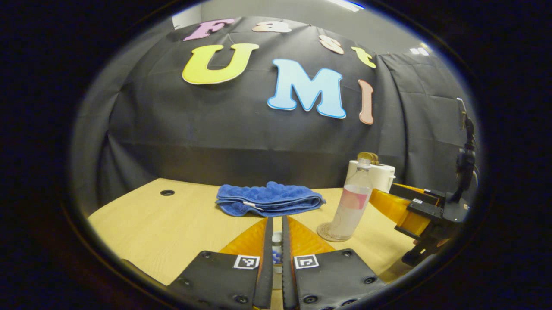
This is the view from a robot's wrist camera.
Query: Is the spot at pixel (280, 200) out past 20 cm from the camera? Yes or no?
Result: Yes.
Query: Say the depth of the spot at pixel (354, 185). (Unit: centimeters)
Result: Estimated at 22.1 cm.
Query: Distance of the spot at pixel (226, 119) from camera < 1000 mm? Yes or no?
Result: Yes.
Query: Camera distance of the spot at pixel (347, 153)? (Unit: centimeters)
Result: That's 59.7 cm.
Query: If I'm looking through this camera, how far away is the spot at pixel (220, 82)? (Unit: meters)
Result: Somewhere near 0.465 m.
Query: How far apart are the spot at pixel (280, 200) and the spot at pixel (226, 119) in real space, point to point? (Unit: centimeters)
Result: ~39.9 cm
